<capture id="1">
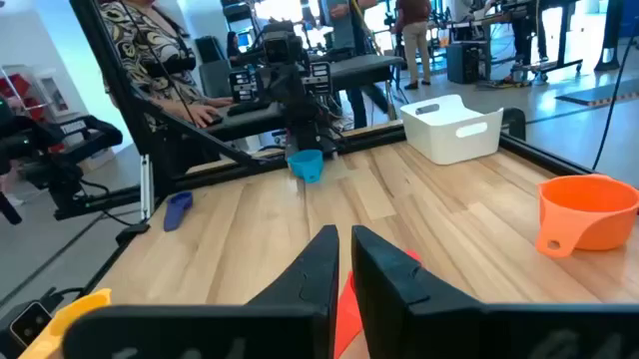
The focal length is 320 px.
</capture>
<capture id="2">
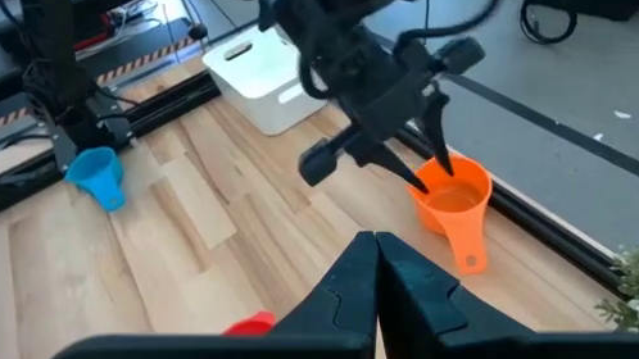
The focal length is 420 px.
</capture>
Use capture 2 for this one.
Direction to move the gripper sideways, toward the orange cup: right.
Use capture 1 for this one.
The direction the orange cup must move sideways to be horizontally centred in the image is left.
